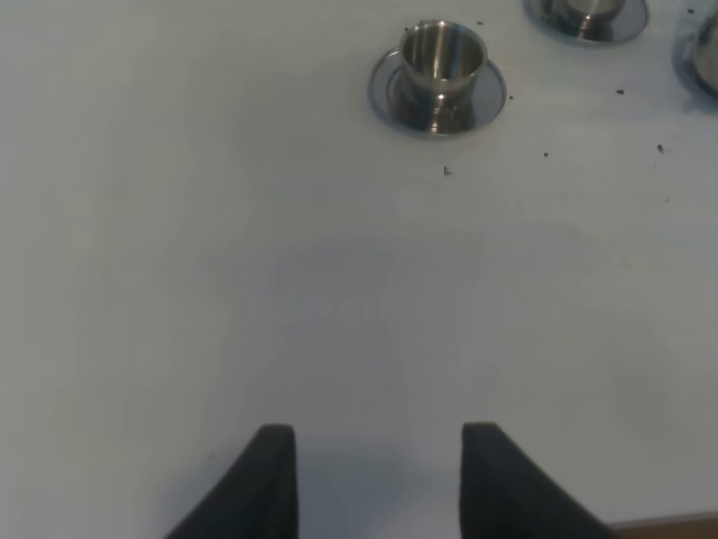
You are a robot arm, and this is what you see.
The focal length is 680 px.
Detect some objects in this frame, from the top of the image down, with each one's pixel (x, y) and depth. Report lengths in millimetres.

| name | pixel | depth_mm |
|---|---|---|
| metal saucer | [629, 21] | 558 |
| stainless steel cup | [442, 61] | 502 |
| metal saucer | [488, 97] | 506 |

